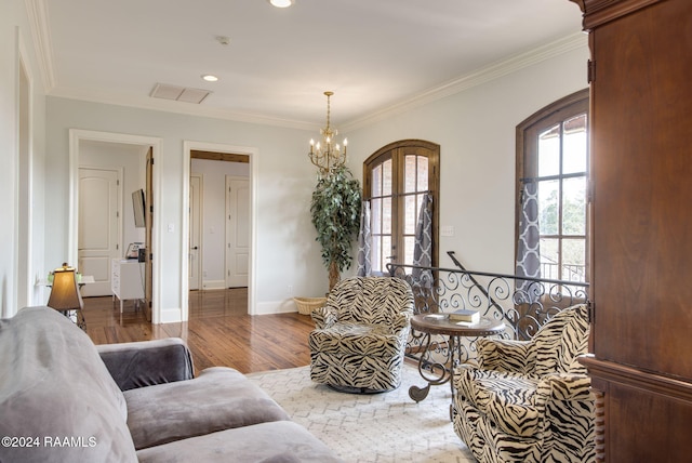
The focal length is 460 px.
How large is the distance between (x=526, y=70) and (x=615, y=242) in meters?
3.20

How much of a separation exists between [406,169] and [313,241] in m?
2.06

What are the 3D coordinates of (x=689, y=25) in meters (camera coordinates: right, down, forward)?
(0.95, -0.57, 1.27)

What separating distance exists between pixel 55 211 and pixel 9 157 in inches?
117

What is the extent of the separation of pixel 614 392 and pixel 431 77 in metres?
3.91

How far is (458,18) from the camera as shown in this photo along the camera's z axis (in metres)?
3.45

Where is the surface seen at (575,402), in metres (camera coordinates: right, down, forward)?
(0.93, 0.69, 1.84)

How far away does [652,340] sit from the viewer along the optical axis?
134cm

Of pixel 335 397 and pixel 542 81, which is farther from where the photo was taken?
pixel 542 81

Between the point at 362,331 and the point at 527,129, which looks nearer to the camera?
the point at 362,331

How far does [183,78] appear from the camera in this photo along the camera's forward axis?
4.88m

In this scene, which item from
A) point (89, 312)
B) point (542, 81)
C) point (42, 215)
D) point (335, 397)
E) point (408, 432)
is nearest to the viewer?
point (408, 432)

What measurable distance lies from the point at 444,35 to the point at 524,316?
241 cm

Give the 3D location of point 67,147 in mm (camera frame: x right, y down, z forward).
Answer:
(-3226, -971, 5281)

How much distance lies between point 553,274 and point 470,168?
1373 mm

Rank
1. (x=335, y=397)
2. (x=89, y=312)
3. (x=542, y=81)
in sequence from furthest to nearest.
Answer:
1. (x=89, y=312)
2. (x=542, y=81)
3. (x=335, y=397)

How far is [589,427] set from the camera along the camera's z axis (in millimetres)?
1825

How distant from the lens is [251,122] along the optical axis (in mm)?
6449

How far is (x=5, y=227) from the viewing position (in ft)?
8.25

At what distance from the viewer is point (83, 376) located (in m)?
1.25

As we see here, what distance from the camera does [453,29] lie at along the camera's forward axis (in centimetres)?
363

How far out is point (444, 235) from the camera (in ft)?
16.4

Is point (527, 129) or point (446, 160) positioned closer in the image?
point (527, 129)
